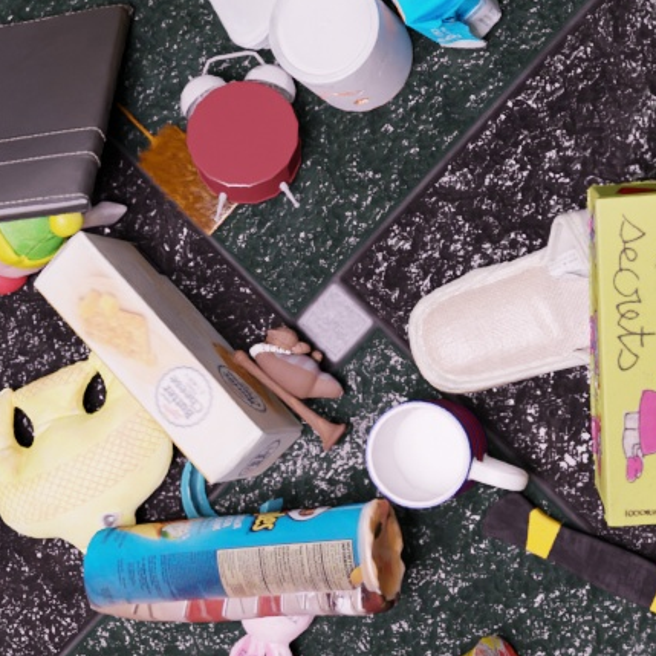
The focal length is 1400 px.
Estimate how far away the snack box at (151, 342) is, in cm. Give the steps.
Opposite edges: (65, 242), (268, 467)
Actual span across the view ~ 22.8 cm
Apparent span = sqrt((268 - 65)**2 + (467 - 242)**2) = 303 px
Depth = focal length * actual span / apparent span = 1400 * 22.8 / 303 = 105.3 cm
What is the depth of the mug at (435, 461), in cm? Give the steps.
Opposite edges: (368, 474), (527, 475)
Actual span across the view ~ 11.4 cm
Apparent span = sqrt((527 - 368)**2 + (475 - 474)**2) = 159 px
Depth = focal length * actual span / apparent span = 1400 * 11.4 / 159 = 100.4 cm
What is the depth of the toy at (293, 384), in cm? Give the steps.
Opposite edges: (237, 352), (335, 445)
Actual span across the view ~ 10.2 cm
Apparent span = sqrt((335 - 237)**2 + (445 - 352)**2) = 135 px
Depth = focal length * actual span / apparent span = 1400 * 10.2 / 135 = 105.8 cm
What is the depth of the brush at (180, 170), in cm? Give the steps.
Opposite edges: (119, 104), (225, 218)
Actual span across the view ~ 12.2 cm
Apparent span = sqrt((225 - 119)**2 + (218 - 104)**2) = 156 px
Depth = focal length * actual span / apparent span = 1400 * 12.2 / 156 = 109.5 cm
